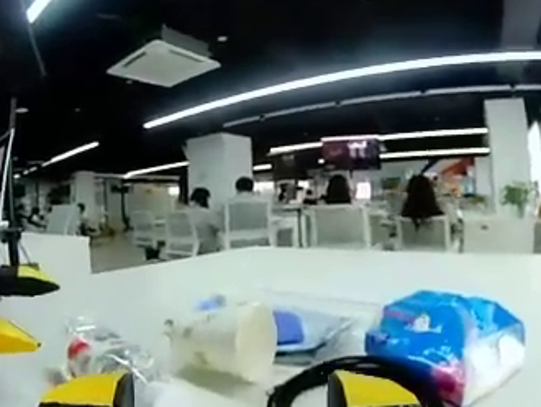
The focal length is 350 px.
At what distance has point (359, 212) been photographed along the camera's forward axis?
2.687 meters

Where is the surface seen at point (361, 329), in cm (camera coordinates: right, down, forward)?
(12.0, 15.8, 41.7)

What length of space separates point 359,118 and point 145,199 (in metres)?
3.554

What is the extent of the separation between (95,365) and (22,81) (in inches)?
33.59

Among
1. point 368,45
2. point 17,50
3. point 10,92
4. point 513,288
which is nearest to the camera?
point 513,288

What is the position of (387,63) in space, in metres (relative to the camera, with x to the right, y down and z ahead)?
(1.551, -1.807, 4.086)

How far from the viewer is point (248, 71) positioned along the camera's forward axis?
435.5 centimetres

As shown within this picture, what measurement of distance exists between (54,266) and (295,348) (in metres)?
2.087

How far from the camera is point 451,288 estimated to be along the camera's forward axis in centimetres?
58.4

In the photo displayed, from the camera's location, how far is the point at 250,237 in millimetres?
3278

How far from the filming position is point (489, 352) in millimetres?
231

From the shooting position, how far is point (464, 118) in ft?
15.827

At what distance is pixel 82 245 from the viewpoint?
2.055m

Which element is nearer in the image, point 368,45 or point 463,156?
point 368,45

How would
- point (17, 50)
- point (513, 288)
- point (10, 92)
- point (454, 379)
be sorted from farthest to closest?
1. point (10, 92)
2. point (17, 50)
3. point (513, 288)
4. point (454, 379)

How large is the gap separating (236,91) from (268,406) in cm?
492.5

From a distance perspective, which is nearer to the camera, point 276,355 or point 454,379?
point 454,379

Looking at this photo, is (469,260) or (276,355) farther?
(469,260)

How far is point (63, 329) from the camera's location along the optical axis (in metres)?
0.398

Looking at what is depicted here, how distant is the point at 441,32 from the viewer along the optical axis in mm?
3416

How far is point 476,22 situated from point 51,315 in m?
4.467

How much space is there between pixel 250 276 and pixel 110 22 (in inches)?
126.17

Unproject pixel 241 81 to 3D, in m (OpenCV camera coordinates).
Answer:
(-0.365, -1.704, 4.641)
